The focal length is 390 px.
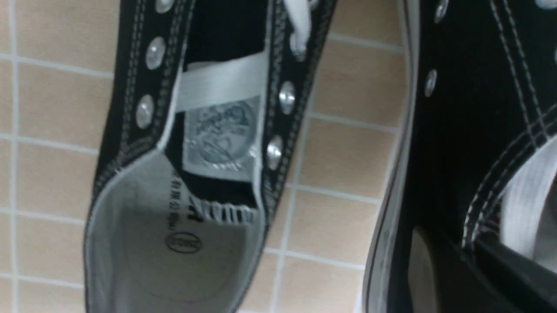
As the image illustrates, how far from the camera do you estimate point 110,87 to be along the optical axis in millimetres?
197

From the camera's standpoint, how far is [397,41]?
198mm

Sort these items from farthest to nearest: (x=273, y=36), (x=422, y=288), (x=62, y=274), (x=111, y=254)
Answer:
(x=62, y=274) > (x=111, y=254) > (x=273, y=36) > (x=422, y=288)

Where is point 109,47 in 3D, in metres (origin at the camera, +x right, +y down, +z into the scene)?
(-0.086, -0.057, 0.193)

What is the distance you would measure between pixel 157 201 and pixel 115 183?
6.0 cm

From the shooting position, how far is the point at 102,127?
201 millimetres

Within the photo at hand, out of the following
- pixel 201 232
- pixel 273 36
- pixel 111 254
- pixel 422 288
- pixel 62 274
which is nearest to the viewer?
pixel 422 288

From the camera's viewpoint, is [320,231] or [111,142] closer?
[111,142]

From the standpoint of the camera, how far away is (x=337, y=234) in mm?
221

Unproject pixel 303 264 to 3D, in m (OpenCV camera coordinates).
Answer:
(0.009, 0.057, 0.224)

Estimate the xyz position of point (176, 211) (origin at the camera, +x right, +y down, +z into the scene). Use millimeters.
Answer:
(-54, 24, 193)

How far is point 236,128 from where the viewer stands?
0.12m

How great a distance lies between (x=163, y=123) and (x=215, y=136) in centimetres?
1.6

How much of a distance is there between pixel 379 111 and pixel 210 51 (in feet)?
0.36

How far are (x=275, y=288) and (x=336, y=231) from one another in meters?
0.05

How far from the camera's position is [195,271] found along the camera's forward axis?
7.88 inches

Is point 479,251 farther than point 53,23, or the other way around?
point 53,23

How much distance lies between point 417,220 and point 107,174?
10.1 cm

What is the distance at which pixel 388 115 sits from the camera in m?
0.21

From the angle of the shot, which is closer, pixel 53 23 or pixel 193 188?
pixel 193 188

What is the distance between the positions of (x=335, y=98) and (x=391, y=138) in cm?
3.7

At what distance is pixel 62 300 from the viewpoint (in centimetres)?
22.3

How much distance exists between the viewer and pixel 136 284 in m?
0.20
